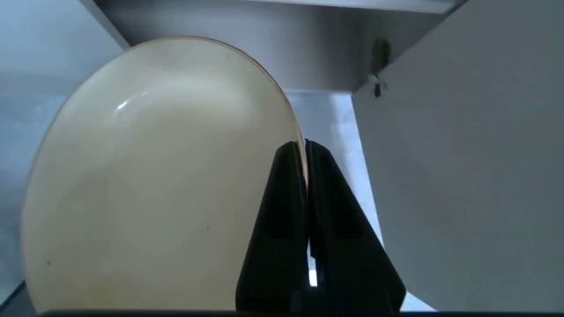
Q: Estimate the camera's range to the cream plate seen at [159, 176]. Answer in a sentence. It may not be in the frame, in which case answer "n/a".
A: The distance from the camera to the cream plate seen at [159, 176] is 16.8 centimetres.
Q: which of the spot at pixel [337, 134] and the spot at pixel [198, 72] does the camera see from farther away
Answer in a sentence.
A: Of the spot at pixel [337, 134] and the spot at pixel [198, 72], the one with the larger depth is the spot at pixel [337, 134].
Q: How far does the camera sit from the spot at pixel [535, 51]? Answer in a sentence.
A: Judging by eye, the spot at pixel [535, 51] is 23.2 centimetres from the camera.
